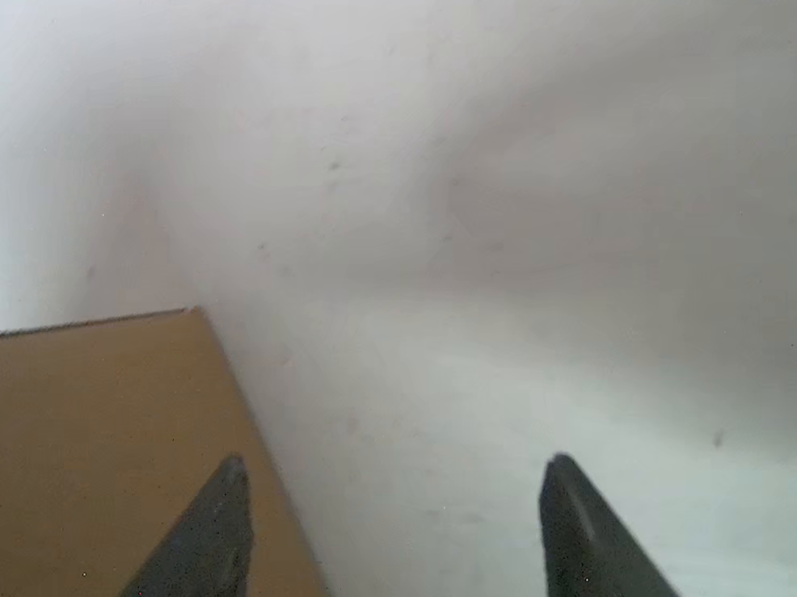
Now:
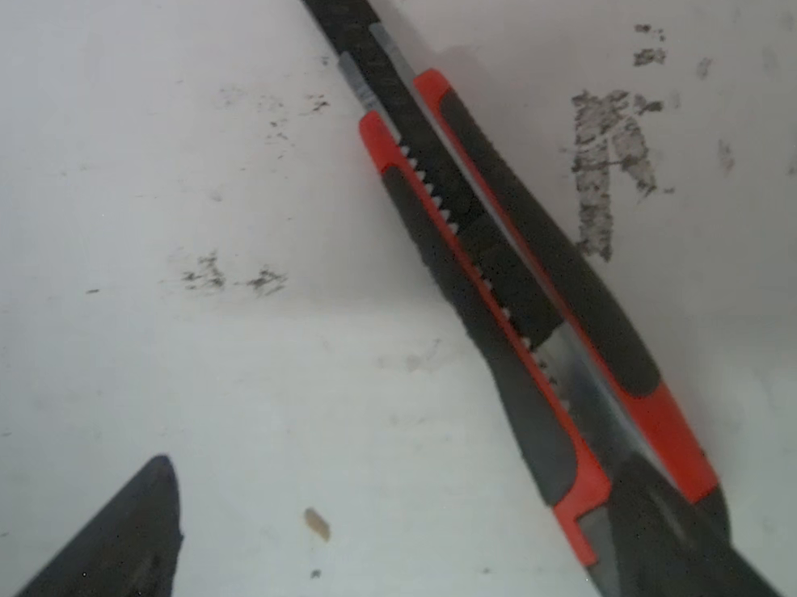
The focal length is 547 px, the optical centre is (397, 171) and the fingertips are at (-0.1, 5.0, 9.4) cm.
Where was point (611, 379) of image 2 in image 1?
out of view
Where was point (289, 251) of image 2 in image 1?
out of view
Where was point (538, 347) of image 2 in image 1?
out of view
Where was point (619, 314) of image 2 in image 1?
out of view
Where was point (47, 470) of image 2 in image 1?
[489, 172]
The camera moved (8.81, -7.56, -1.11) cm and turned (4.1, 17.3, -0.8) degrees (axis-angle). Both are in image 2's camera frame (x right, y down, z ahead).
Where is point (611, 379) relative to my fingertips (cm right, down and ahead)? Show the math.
Match in image 1: out of view, so can't triangulate
Estimated depth ≈ 13.5 cm
Right of the camera ≈ 5.3 cm
Down from the camera ≈ 4.8 cm
Offset = (right, down, depth) - fingertips = (5.3, 4.8, 13.5) - (-0.1, 5.0, 9.4) = (5.4, -0.2, 4.1) cm
Is that point where the fingertips would close? no
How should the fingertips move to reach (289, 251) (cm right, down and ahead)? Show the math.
Match in image 1: out of view, so can't triangulate
Estimated depth ≈ 16.8 cm
Right of the camera ≈ -3.3 cm
Down from the camera ≈ 2.3 cm
Offset = (right, down, depth) - fingertips = (-3.3, 2.3, 16.8) - (-0.1, 5.0, 9.4) = (-3.2, -2.7, 7.4) cm
Is that point where the fingertips would close? no
